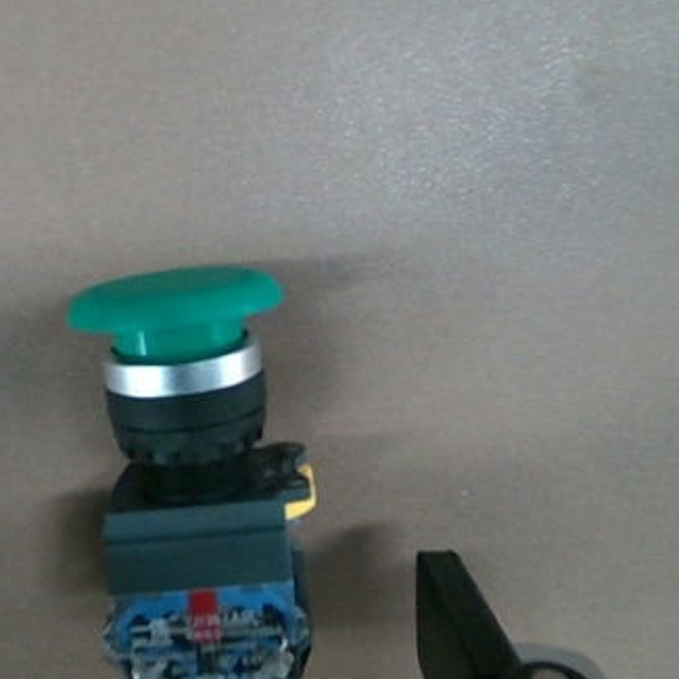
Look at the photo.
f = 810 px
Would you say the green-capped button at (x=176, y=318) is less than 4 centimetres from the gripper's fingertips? no
